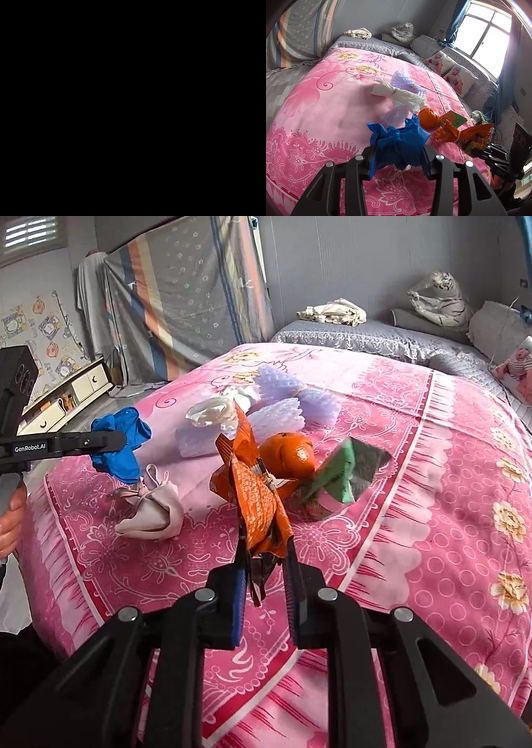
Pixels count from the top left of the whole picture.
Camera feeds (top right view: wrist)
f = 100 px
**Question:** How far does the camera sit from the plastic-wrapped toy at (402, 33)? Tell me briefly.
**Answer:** Roughly 167.6 cm from the viewpoint.

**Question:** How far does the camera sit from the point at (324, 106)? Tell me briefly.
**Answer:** Roughly 17.9 cm from the viewpoint.

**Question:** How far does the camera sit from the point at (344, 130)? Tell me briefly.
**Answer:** Roughly 16.8 cm from the viewpoint.

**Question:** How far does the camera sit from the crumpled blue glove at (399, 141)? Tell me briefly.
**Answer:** Roughly 9.2 cm from the viewpoint.

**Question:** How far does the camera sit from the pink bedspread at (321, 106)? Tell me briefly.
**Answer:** Roughly 17.5 cm from the viewpoint.

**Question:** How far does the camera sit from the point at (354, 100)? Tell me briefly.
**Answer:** Roughly 22.4 cm from the viewpoint.

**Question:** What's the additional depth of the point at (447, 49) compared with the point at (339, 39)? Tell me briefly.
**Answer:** 45.2 cm farther.

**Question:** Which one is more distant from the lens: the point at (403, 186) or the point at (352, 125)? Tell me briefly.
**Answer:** The point at (352, 125).

